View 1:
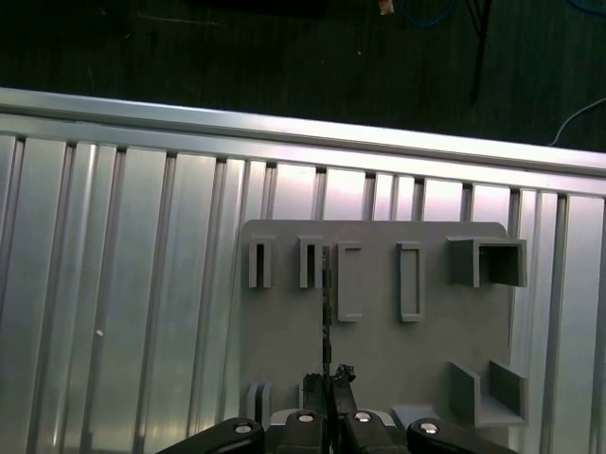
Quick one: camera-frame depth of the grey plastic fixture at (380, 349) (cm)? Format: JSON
{"result_cm": 28.6}
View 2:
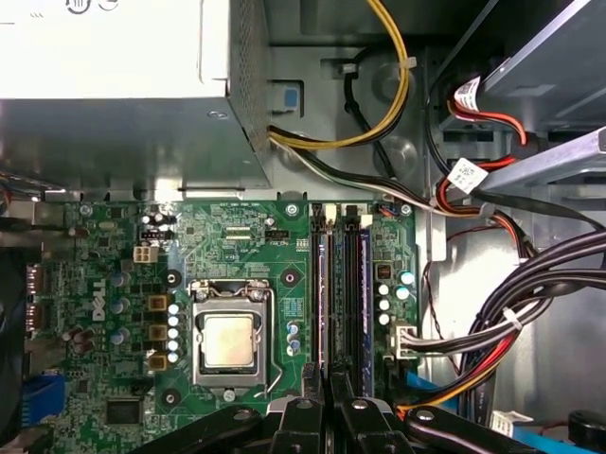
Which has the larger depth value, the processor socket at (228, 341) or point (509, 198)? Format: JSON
{"result": "processor socket at (228, 341)"}
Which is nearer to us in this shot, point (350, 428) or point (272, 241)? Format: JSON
{"result": "point (350, 428)"}
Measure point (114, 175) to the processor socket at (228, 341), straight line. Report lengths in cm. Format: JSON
{"result_cm": 11.7}
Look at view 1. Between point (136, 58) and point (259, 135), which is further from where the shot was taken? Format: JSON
{"result": "point (136, 58)"}
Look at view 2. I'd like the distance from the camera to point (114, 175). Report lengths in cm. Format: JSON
{"result_cm": 20.5}
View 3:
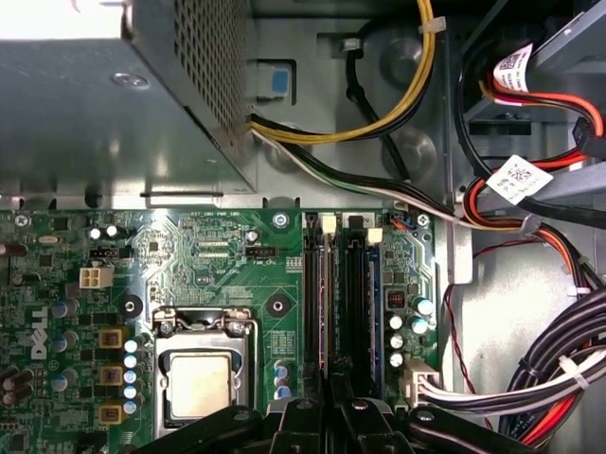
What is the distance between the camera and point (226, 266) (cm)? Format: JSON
{"result_cm": 19.1}
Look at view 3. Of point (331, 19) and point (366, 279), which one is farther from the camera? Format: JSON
{"result": "point (331, 19)"}
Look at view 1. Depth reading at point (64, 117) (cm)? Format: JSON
{"result_cm": 29.5}
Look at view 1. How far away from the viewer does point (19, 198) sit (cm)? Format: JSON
{"result_cm": 28.8}
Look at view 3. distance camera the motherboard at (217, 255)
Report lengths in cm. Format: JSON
{"result_cm": 19.1}
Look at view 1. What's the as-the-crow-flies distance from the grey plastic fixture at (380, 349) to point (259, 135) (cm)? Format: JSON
{"result_cm": 19.2}
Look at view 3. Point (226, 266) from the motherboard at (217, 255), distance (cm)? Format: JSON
{"result_cm": 0.7}
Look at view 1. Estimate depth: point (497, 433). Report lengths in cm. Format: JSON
{"result_cm": 28.8}
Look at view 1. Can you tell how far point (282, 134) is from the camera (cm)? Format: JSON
{"result_cm": 29.6}
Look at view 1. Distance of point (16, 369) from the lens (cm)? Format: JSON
{"result_cm": 28.4}
